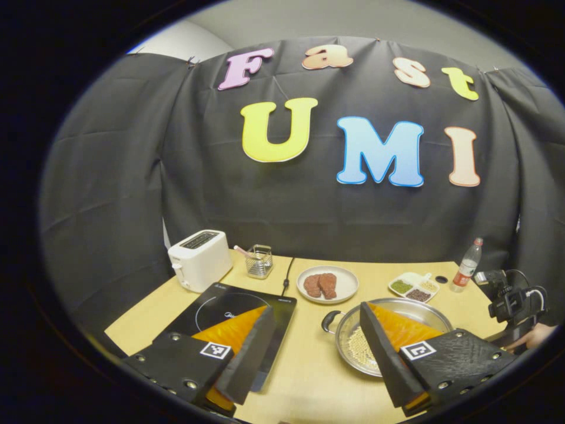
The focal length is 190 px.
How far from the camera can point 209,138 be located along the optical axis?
855 millimetres

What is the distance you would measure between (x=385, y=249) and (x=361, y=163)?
0.466 m

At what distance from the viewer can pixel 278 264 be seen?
2.629ft

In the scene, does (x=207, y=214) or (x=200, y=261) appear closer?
(x=200, y=261)

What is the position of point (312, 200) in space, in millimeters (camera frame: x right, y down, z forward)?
(129, -56, 796)

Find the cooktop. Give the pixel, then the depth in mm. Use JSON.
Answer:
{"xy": [224, 306], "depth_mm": 455}

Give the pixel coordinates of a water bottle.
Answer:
[467,266]

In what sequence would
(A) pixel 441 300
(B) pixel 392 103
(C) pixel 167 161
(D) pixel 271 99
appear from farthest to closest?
(C) pixel 167 161 → (D) pixel 271 99 → (B) pixel 392 103 → (A) pixel 441 300

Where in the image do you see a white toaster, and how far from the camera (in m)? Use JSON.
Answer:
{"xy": [199, 259], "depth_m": 0.560}

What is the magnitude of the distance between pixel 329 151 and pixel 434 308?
75.3 cm

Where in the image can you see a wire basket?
(259, 262)

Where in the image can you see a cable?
[286, 280]

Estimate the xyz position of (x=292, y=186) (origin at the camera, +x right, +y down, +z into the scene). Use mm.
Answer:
(40, -125, 804)

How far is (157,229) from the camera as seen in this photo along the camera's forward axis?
0.869 meters

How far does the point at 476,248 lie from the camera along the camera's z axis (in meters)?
0.378

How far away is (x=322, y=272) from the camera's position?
0.688 metres

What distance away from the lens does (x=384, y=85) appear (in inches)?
23.02

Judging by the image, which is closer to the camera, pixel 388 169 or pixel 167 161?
pixel 388 169

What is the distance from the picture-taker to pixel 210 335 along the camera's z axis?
0.308 feet

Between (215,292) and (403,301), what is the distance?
0.564 m

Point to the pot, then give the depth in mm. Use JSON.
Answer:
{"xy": [354, 347], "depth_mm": 288}

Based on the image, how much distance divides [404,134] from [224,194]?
0.891 meters

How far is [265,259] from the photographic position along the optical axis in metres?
0.699
